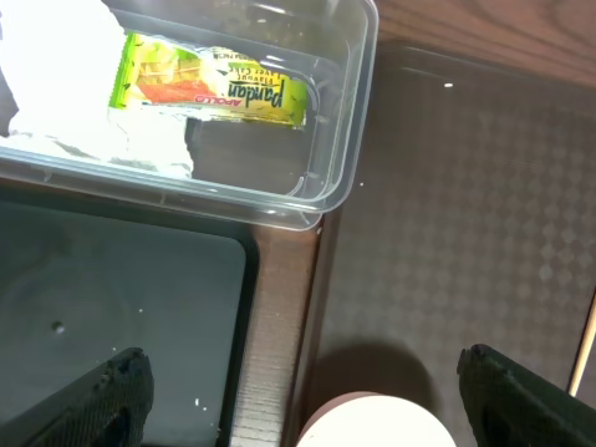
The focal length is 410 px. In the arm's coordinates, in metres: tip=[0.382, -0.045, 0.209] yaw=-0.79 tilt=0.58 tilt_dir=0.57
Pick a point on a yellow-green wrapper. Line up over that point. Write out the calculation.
Yellow-green wrapper: pixel (214, 90)
Where the gripper would land: (260, 300)
Offset right in the picture ≈ -0.039 m
Offset up in the picture ≈ 0.154 m
Picture right, in the arm's axes = (cos(yaw), sin(yaw)) = (cos(-0.79), sin(-0.79)) = (0.704, -0.710)
Picture up, in the arm's axes = (-sin(yaw), cos(yaw)) = (0.710, 0.704)
Move = offset right × picture right + offset up × picture up = -0.039 × (0.704, -0.710) + 0.154 × (0.710, 0.704) = (0.082, 0.136) m
Target = tip + move = (0.382, -0.045) + (0.082, 0.136) = (0.464, 0.091) m
Length of the move = √(0.082² + 0.136²) = 0.159 m
Lined up before the move (within 0.02 m)? 0.159 ≥ 0.02, so no
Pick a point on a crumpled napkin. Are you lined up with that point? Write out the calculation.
Crumpled napkin: pixel (65, 62)
Where the gripper would land: (260, 300)
Offset right in the picture ≈ -0.137 m
Offset up in the picture ≈ 0.160 m
Picture right, in the arm's axes = (cos(yaw), sin(yaw)) = (cos(-0.79), sin(-0.79)) = (0.704, -0.710)
Picture up, in the arm's axes = (-sin(yaw), cos(yaw)) = (0.710, 0.704)
Move = offset right × picture right + offset up × picture up = -0.137 × (0.704, -0.710) + 0.160 × (0.710, 0.704) = (0.017, 0.210) m
Target = tip + move = (0.382, -0.045) + (0.017, 0.210) = (0.399, 0.165) m
Length of the move = √(0.017² + 0.210²) = 0.211 m
Lined up (within 0.02 m)? 0.211 ≥ 0.02, so no
